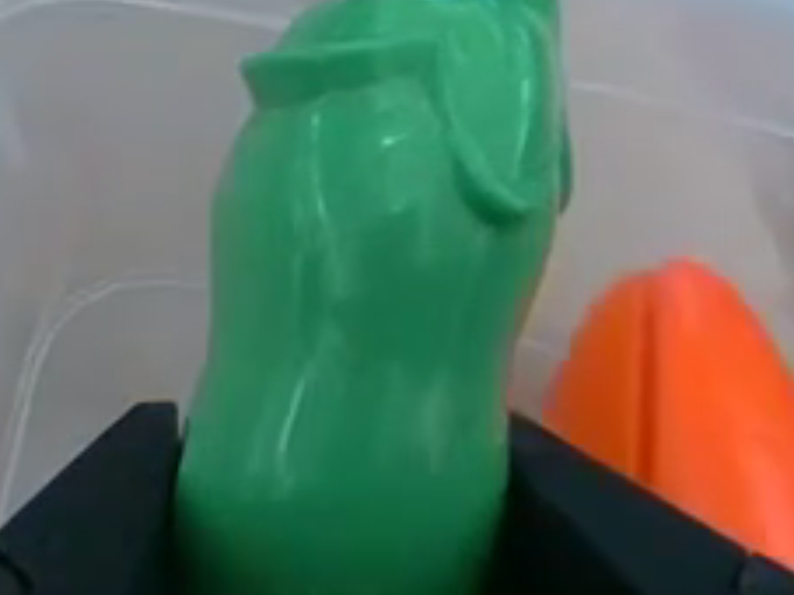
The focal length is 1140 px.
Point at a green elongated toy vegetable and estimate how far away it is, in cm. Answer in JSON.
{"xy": [393, 180], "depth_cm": 8.2}
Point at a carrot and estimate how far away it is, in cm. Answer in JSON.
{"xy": [673, 400], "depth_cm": 10.9}
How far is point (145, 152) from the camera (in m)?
0.152
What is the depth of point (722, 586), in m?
0.071
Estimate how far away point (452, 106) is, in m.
0.084
